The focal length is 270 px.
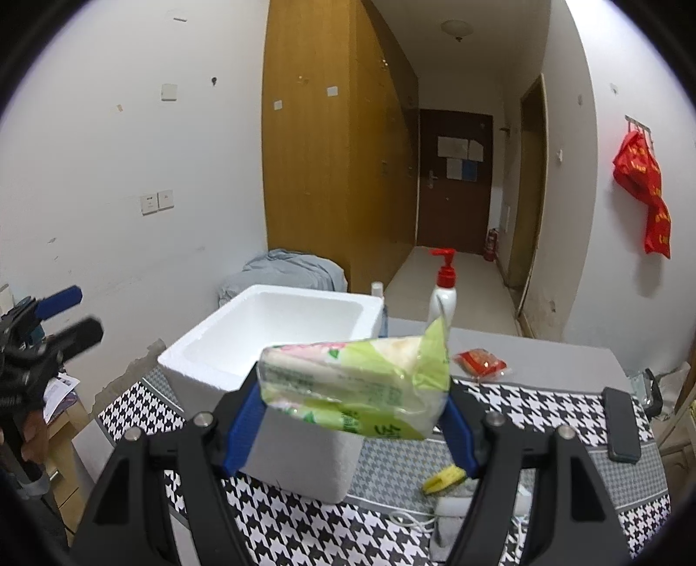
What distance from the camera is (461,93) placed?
8.693ft

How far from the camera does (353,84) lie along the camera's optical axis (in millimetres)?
1122

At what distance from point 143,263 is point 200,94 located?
87.6cm

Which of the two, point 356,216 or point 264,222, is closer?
point 356,216

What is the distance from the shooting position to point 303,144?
1328 mm

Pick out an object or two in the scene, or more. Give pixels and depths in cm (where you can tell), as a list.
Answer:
- green tissue pack (356,382): 9.5 cm
- cable (412,522)
- yellow sponge (443,476): 19.3 cm
- black phone (621,430)
- red packet (481,363): 38.8 cm
- pump bottle (443,295): 35.2 cm

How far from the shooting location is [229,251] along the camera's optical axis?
138.8 cm

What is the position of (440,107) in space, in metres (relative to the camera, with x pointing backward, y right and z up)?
(-2.868, 1.282, 2.621)

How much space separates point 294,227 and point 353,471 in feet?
4.966

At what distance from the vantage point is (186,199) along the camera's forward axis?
1.039 metres

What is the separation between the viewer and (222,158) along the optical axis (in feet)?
3.853

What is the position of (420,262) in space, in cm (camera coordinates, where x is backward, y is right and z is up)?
(-320.7, 88.7, 41.4)

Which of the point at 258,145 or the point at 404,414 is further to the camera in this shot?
the point at 258,145

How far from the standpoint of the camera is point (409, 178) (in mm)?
2884

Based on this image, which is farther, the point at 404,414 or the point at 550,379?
the point at 550,379

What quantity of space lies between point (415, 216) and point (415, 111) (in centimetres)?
150.4

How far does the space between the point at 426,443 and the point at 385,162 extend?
2.022 m

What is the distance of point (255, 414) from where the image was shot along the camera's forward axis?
0.299 feet
